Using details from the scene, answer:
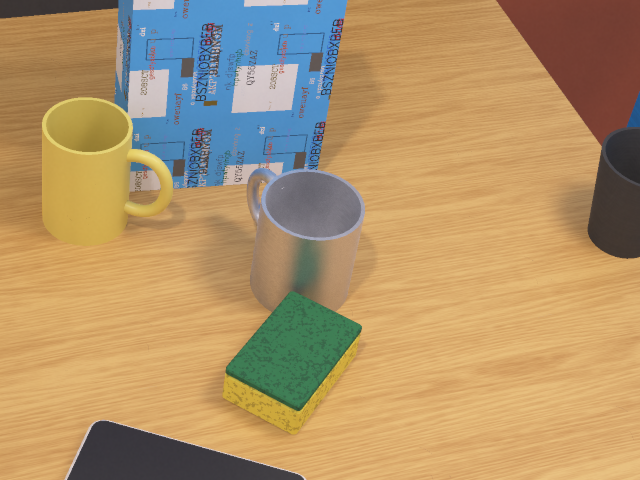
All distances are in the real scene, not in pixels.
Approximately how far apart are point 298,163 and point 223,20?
0.168m

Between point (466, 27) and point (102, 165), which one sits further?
point (466, 27)

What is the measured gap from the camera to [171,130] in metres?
1.116

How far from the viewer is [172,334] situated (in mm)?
1046

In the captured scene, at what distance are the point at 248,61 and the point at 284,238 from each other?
155 mm

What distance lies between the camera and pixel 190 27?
104.9 centimetres

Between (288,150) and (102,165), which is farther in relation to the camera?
(288,150)

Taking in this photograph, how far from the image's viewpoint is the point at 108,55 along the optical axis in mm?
1279

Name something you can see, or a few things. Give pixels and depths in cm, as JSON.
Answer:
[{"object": "mug", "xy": [297, 254], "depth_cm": 102.7}]

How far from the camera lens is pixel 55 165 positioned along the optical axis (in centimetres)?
105.1

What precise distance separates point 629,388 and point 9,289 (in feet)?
1.566

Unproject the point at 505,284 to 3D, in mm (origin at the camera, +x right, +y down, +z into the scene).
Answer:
(150, 36, 1133)

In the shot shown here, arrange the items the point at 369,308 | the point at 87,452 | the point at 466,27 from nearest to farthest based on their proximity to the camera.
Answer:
1. the point at 87,452
2. the point at 369,308
3. the point at 466,27

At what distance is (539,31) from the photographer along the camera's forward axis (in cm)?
288.8

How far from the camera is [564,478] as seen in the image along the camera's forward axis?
998 millimetres

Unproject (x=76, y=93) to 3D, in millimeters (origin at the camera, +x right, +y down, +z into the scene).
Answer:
(-215, -129, 1234)

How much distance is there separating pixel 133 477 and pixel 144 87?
0.310 metres

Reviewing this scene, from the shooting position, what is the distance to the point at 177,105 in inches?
43.28
